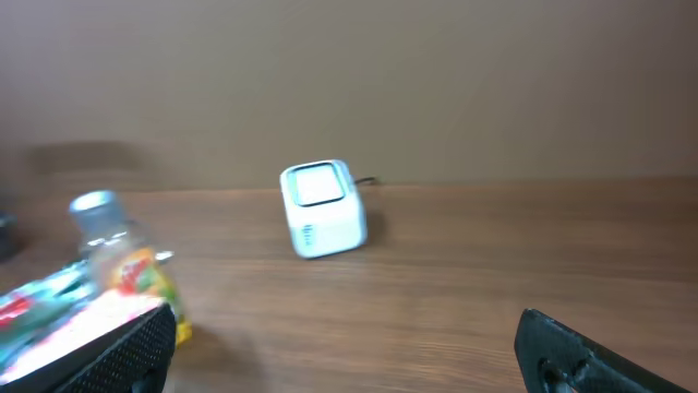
the bottle at column 117, row 250 forward offset from the gripper tips along the tool axis = 17.5 cm
required lateral move for the bottle at column 117, row 250 = left
